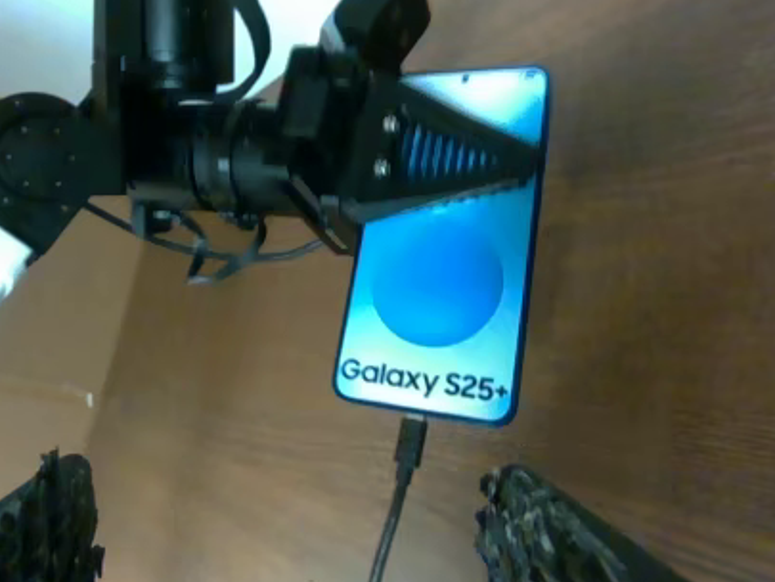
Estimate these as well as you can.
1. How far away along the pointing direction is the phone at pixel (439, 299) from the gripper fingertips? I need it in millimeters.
roughly 156 mm
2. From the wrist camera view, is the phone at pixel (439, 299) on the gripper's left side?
no
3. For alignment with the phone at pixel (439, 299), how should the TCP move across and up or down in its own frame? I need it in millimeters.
right 57 mm; down 50 mm
